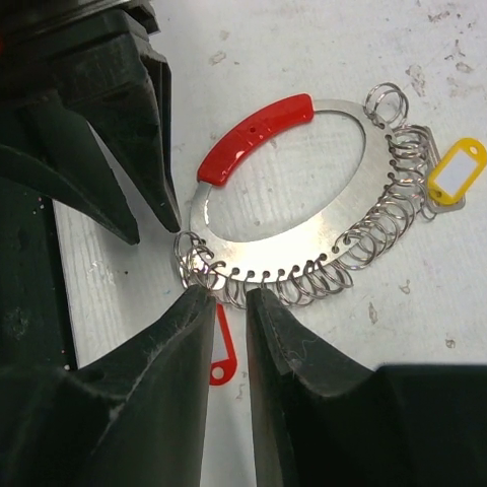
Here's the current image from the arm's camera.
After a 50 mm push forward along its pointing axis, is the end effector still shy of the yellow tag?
yes

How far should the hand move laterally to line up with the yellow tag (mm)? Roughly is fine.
133 mm right

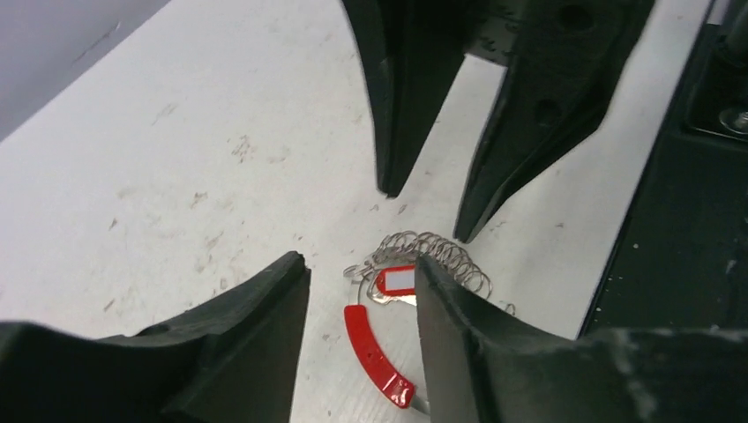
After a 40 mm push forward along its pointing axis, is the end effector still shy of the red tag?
yes

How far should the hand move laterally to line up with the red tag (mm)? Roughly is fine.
23 mm right

